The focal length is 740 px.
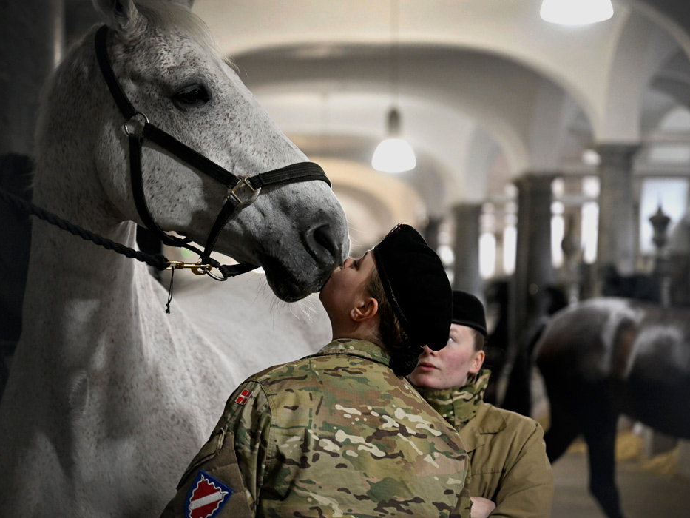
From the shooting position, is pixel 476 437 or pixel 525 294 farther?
pixel 525 294

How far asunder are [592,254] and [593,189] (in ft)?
10.3

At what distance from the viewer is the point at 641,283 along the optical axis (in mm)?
7899

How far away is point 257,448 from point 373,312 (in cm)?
38

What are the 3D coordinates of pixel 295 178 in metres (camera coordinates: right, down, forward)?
(-0.11, -0.18, 1.67)

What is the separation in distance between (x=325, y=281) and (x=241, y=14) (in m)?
8.82

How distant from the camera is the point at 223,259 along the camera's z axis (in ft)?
10.7

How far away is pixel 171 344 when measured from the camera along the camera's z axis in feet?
6.70

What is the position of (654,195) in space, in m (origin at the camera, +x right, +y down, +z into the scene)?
(9.02, -1.85, 21.96)

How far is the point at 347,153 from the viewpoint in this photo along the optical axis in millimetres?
21857

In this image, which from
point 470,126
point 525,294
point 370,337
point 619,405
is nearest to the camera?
point 370,337

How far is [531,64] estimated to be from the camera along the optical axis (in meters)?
10.8

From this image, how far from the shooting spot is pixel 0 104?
323 centimetres

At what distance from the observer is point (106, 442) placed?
180 cm

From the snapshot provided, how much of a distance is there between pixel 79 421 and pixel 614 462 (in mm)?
4820

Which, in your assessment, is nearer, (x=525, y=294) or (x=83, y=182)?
(x=83, y=182)

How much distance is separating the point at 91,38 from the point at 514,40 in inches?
382

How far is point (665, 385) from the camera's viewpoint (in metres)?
5.37

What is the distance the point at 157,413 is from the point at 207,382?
283 mm

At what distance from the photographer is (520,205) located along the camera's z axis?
45.0 feet

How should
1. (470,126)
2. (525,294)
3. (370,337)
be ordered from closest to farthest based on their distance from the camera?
(370,337), (525,294), (470,126)

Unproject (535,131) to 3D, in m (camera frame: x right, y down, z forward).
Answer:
(3.40, -2.28, 13.35)
